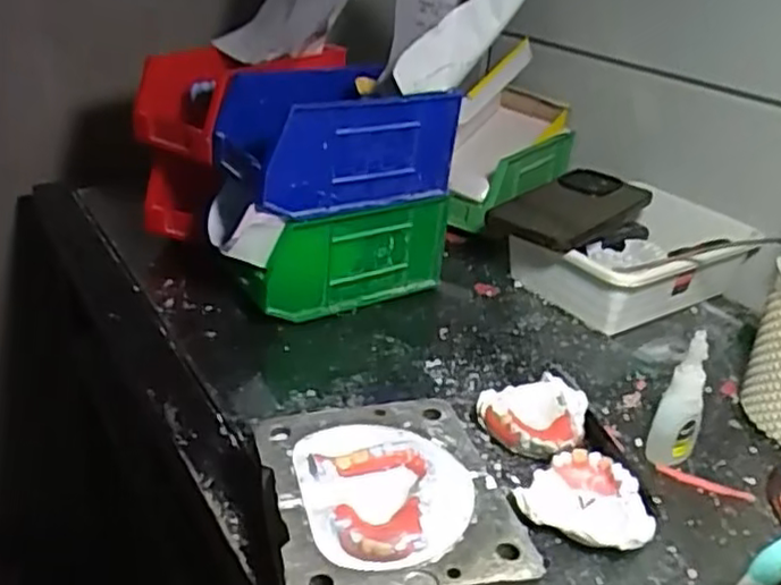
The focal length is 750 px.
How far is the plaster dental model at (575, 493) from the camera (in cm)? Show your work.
Edges: (533, 473), (656, 527)
Actual size: about 7.4 cm
Apparent size = sqrt((656 - 533)^2 + (527 - 473)^2) = 134 px
Distance from the camera = focal length * actual size / apparent size = 750 * 7.4 / 134 = 41.4 cm
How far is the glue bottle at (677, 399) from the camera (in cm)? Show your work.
Edges: (704, 329), (662, 466)
Actual size: about 8.5 cm
Apparent size = sqrt((704 - 662)^2 + (466 - 329)^2) = 143 px
Distance from the camera = focal length * actual size / apparent size = 750 * 8.5 / 143 = 44.6 cm
